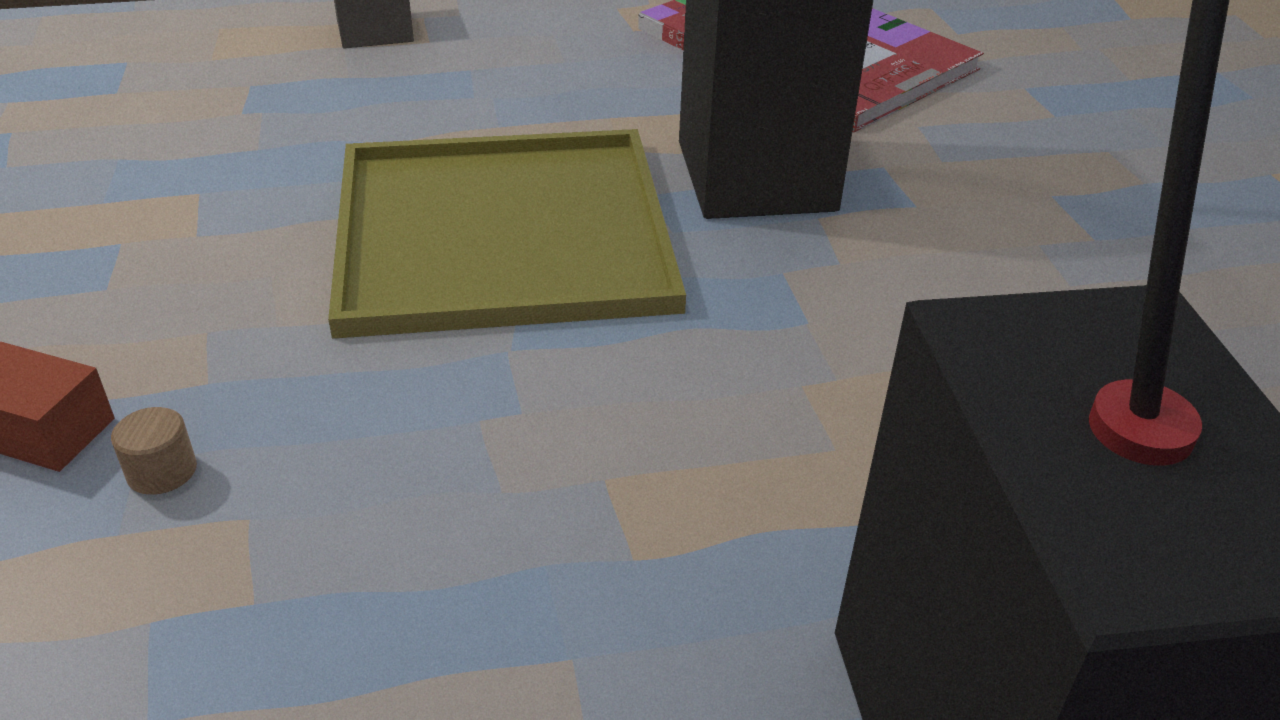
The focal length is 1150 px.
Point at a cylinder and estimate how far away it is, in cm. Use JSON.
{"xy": [154, 450], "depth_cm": 40.4}
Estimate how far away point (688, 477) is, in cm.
43.0
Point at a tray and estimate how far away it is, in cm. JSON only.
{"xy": [499, 234], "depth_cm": 54.6}
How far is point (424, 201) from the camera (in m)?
0.566
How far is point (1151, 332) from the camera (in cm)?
23.7
